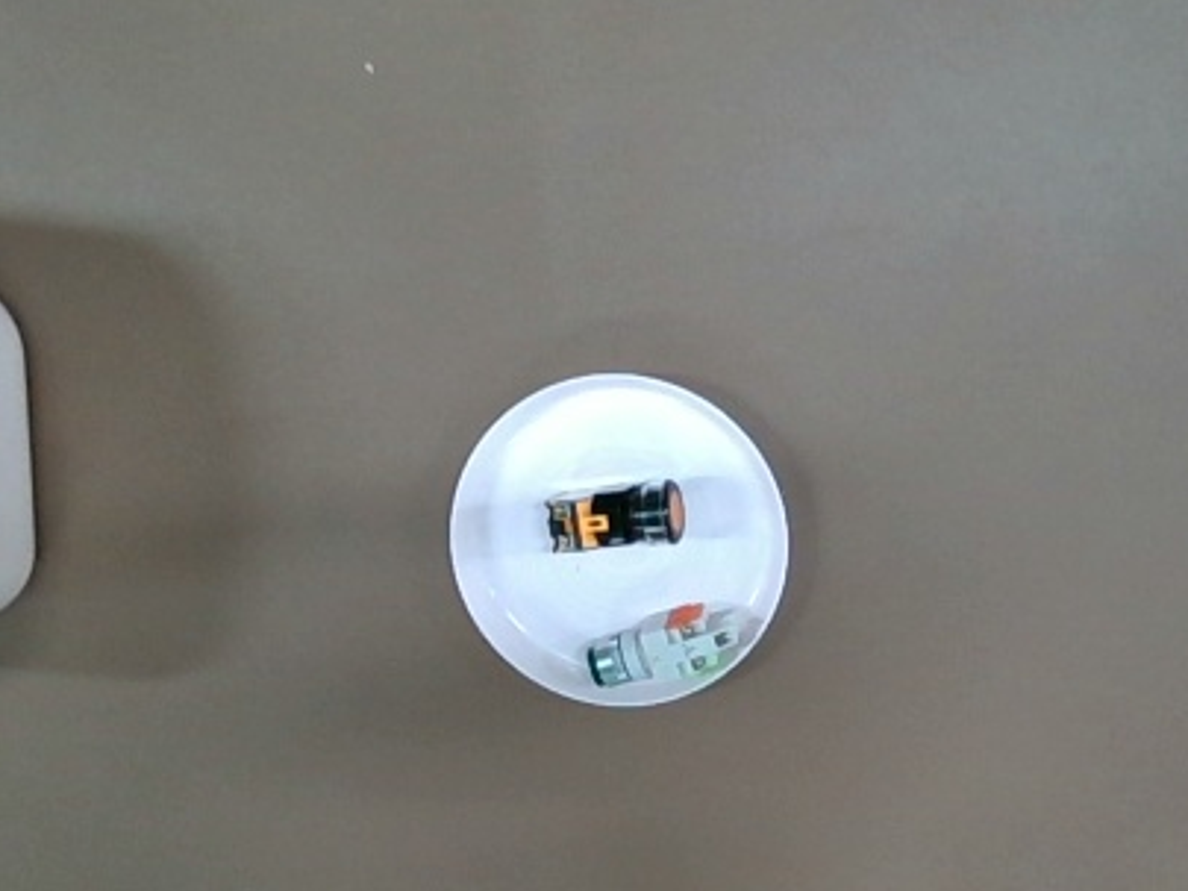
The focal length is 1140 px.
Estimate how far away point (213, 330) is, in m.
0.62
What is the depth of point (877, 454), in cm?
61.7
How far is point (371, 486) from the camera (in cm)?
63.6
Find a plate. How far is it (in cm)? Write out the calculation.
Pixel: (589, 433)
Edge pixels: (451, 539), (786, 539)
Size in pixels = 786 - 451 = 335 px
Physical size ≈ 18.3 cm
Distance from the camera = focal length × physical size / size in pixels = 1140 × 18.3 / 335 = 62.3 cm
